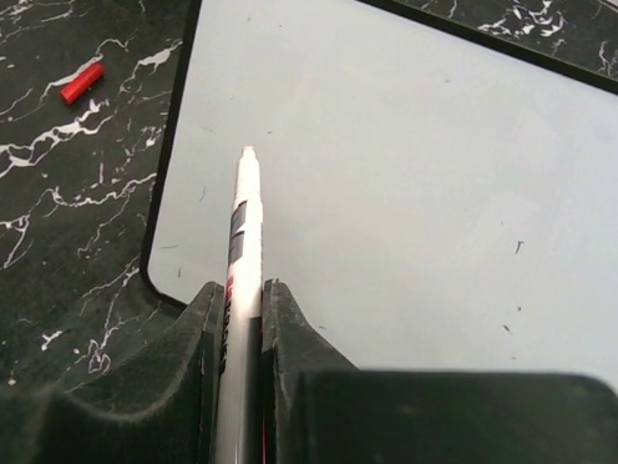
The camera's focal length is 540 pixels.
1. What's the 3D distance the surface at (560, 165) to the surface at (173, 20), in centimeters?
Just about 35 cm.
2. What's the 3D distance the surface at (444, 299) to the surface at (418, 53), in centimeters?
Just about 13 cm.
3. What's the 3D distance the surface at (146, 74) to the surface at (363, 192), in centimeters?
Just about 25 cm.
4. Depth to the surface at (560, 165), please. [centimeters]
Close to 25 cm.
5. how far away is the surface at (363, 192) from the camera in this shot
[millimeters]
Estimated at 276 mm.
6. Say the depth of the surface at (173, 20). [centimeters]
47 cm from the camera.
